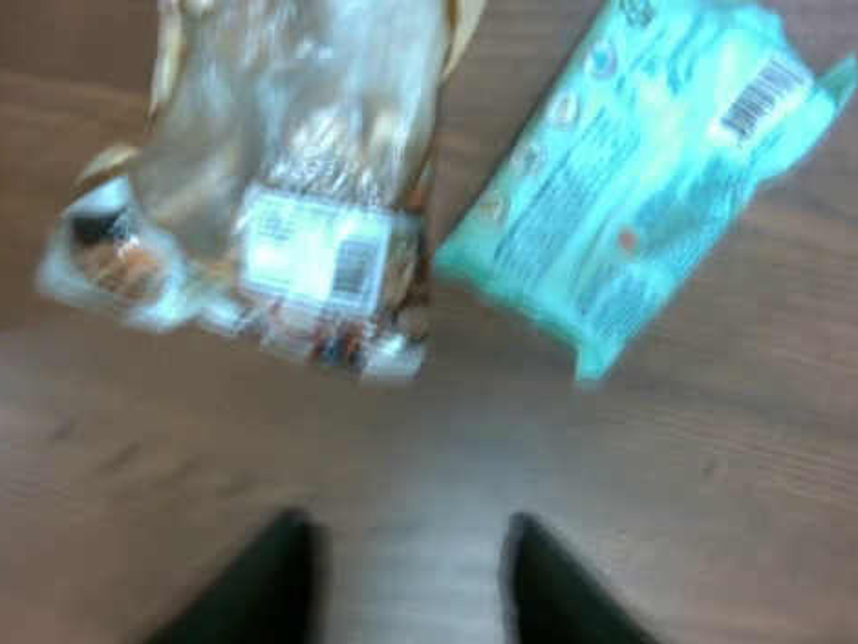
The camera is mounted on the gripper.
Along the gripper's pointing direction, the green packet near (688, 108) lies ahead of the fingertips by thirteen centimetres.
